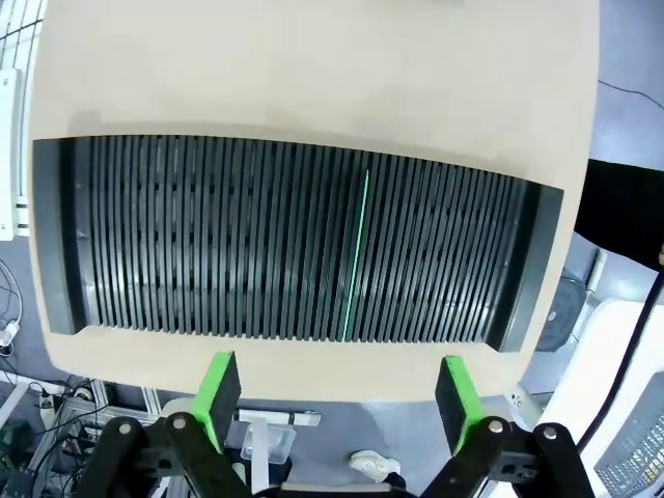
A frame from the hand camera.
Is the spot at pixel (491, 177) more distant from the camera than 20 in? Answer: no
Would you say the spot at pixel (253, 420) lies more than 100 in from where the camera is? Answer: no
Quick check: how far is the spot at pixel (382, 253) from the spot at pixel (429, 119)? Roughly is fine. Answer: roughly 5 in
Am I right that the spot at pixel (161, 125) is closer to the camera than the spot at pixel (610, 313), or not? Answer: yes
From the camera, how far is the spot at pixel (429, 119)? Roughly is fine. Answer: roughly 12 in
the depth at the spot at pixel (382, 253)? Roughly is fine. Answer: roughly 13 in
